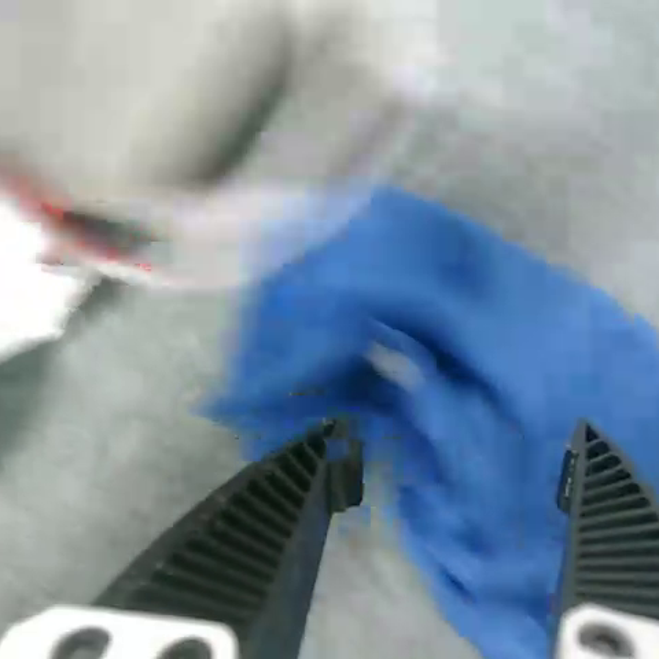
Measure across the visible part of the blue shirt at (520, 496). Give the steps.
Physical size ~ 14.0 cm
Edge pixels: (435, 598), (657, 335)
Apparent size = sqrt((657 - 435)**2 + (598 - 335)**2) = 344 px
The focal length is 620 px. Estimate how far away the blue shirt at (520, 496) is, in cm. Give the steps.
Distance = focal length * physical size / apparent size = 620 * 14.0 / 344 = 25.2 cm
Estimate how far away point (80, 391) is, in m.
0.239
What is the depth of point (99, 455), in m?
0.236
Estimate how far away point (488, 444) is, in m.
0.246
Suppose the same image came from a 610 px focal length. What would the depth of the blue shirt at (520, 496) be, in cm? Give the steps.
Distance = focal length * physical size / apparent size = 610 * 14.0 / 344 = 24.8 cm
